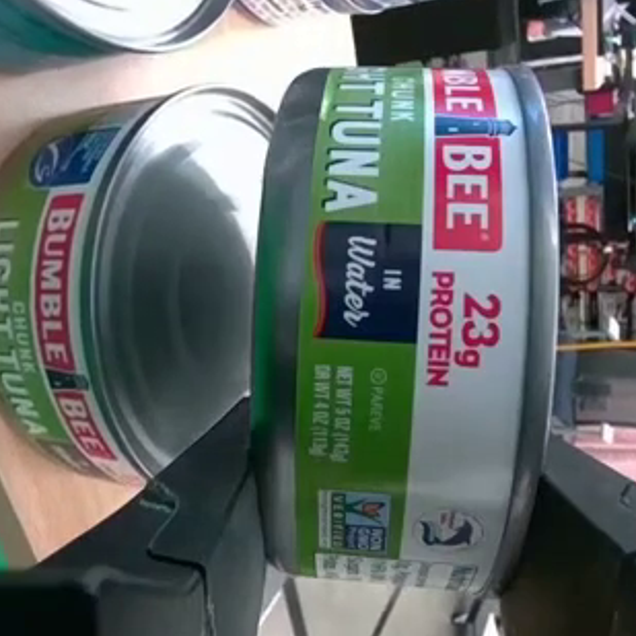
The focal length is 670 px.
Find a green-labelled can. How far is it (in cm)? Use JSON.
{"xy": [406, 324], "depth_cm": 7.5}
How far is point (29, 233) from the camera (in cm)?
11.2
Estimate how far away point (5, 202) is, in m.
0.118
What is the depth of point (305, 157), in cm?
8.2
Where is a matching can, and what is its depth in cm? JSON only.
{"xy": [108, 280], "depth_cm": 10.8}
